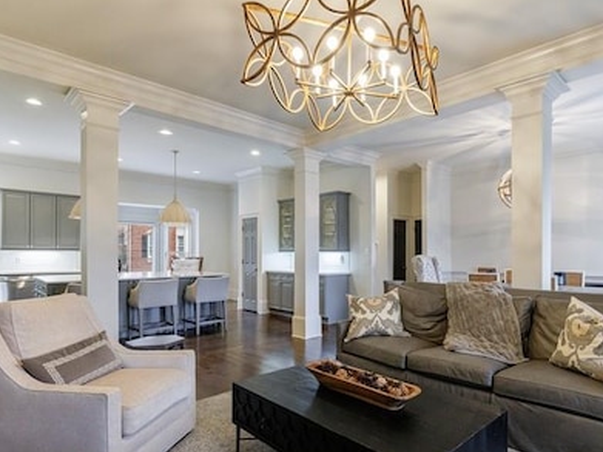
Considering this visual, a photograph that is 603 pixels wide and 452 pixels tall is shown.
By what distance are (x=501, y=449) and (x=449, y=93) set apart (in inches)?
127

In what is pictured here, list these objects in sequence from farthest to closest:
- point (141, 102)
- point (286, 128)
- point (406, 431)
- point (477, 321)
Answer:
point (286, 128) → point (141, 102) → point (477, 321) → point (406, 431)

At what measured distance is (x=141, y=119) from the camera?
558cm

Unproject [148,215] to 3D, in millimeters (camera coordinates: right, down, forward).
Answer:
(-3299, -188, 9522)

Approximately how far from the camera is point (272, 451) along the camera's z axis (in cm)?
245

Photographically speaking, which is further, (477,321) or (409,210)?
(409,210)

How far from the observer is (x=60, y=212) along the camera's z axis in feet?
26.7

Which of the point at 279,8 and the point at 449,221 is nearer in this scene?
the point at 279,8

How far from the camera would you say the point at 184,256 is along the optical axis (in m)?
9.78

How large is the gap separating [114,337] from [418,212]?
19.5ft

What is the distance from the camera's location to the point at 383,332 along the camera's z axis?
130 inches

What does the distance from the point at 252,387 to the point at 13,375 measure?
1171 millimetres

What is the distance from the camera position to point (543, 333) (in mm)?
2577

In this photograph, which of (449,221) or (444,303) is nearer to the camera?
(444,303)

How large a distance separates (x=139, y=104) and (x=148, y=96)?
0.13 metres

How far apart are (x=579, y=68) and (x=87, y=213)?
14.6ft

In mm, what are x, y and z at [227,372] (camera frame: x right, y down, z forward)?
(-723, 1521, 4126)

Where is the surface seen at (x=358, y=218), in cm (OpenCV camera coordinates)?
(110, -12, 720)

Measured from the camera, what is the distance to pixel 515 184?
332 centimetres

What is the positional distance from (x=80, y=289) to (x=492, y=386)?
3.87 meters

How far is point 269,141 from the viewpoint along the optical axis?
5.50 meters

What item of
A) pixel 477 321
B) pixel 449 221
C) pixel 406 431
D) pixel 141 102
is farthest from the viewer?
pixel 449 221

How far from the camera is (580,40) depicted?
115 inches
